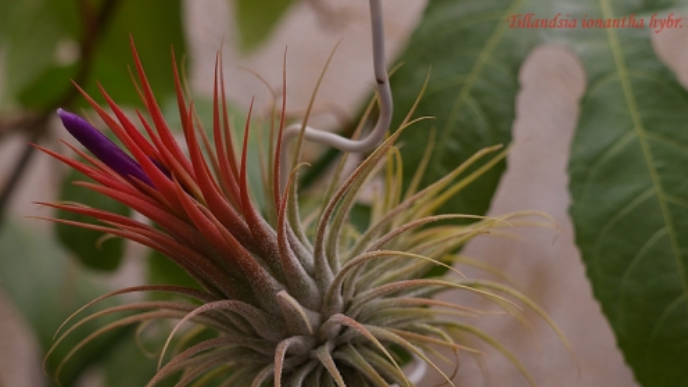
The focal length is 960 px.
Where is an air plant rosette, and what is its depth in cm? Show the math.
Pixel: (290, 278)
Edge pixels: (61, 119), (531, 382)
Span in pixels = sqrt((531 - 61)^2 + (382 - 119)^2) = 539 px
Actual span ≈ 10.2 cm
Distance = focal length * actual span / span in pixels = 960 * 10.2 / 539 = 18.2 cm
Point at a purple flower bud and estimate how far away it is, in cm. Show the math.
Pixel: (101, 147)
Edge pixels: (57, 110), (151, 185)
Span in pixels = sqrt((151 - 57)^2 + (185 - 110)^2) = 120 px
Actual span ≈ 2.1 cm
Distance = focal length * actual span / span in pixels = 960 * 2.1 / 120 = 16.8 cm
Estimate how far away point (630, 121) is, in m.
0.223
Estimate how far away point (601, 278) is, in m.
0.214
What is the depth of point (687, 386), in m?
0.212
